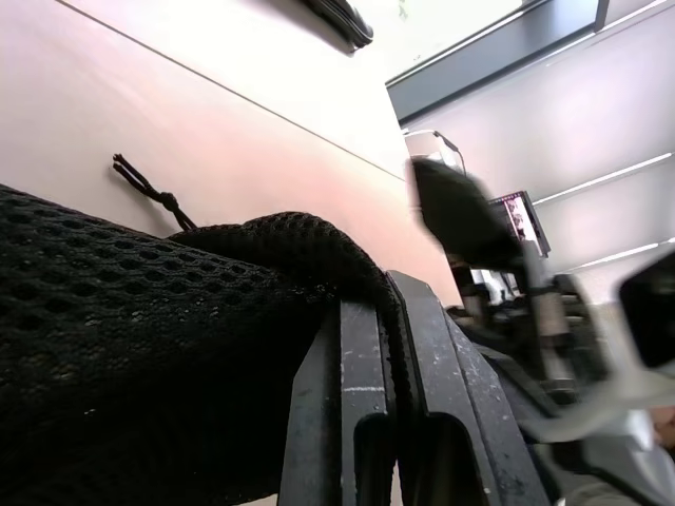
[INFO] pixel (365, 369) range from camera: 63 mm
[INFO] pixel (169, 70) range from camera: 223 mm
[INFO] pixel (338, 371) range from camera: 65 mm
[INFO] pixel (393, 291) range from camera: 83 mm
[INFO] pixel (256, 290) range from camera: 83 mm
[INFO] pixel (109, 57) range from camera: 187 mm
